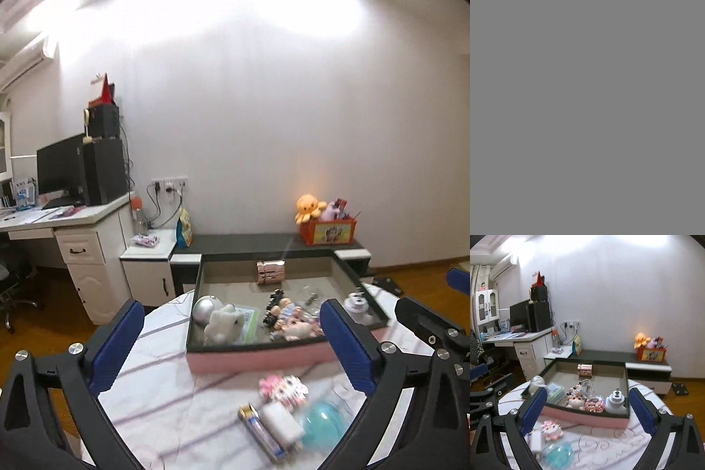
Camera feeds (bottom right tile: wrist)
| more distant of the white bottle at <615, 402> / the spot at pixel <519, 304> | spot at pixel <519, 304> |
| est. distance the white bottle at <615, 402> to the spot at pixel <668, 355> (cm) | 136.9 |
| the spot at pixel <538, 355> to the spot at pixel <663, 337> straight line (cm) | 147.0 |
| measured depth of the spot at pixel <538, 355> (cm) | 112.9 |
